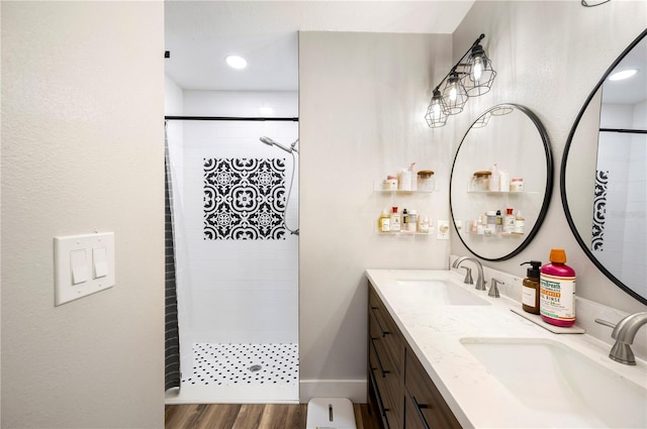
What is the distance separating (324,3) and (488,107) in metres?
1.08

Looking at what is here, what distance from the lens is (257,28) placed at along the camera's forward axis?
68.7 inches

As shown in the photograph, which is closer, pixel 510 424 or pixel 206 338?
pixel 510 424

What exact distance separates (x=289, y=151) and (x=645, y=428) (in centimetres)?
219

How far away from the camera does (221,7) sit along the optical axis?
158cm

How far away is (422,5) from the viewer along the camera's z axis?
156cm

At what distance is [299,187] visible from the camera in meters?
1.80

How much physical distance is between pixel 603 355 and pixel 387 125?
1.49 metres

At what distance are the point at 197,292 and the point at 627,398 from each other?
9.01 feet

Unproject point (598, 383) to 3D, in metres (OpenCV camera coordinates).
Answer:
(0.70, 0.43, 0.69)

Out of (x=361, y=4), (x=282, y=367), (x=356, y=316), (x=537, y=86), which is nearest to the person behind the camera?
(x=537, y=86)

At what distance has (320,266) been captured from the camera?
1.83m

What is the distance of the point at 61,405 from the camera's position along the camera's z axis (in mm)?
483

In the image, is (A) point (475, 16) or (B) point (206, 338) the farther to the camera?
(B) point (206, 338)

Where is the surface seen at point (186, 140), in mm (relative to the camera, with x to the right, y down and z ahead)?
(-1277, -688, 2555)

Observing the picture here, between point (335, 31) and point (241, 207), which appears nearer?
point (335, 31)

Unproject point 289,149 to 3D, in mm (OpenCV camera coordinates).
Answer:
(-289, -551, 2336)

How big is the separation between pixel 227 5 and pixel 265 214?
1.58 metres

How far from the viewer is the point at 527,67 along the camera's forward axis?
1181 mm

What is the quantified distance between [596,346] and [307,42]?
2022 millimetres

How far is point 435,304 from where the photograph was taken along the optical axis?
112 cm

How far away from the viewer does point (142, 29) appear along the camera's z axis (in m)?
0.69

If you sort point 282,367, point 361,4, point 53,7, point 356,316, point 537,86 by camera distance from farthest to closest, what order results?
point 282,367 > point 356,316 > point 361,4 > point 537,86 > point 53,7
